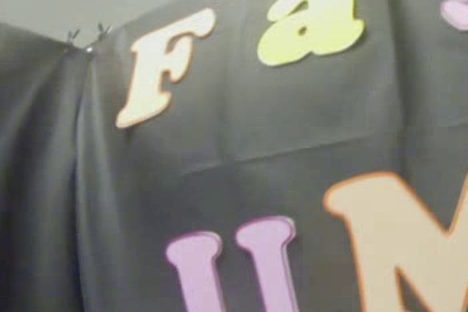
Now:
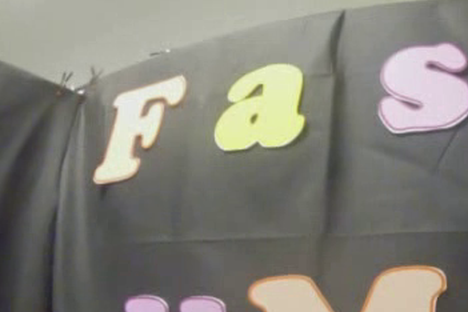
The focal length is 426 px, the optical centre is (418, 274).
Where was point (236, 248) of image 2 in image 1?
[301, 159]
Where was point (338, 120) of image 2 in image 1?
[398, 22]
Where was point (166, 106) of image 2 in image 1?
[194, 38]
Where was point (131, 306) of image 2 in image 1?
[174, 249]
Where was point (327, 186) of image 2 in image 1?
[399, 81]
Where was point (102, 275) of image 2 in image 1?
[134, 224]
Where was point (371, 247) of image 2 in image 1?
[458, 138]
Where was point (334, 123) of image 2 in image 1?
[395, 25]
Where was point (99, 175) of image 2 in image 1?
[122, 118]
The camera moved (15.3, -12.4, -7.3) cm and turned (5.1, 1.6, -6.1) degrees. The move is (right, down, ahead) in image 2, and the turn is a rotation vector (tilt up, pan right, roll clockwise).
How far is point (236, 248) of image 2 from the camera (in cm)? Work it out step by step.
Same point in image 1: (301, 159)
Lens distortion: too large to triangulate
Depth by eye ~ 76.7 cm
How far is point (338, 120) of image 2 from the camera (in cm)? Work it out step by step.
Same point in image 1: (398, 22)
Lens distortion: too large to triangulate
Depth by eye ~ 76.2 cm
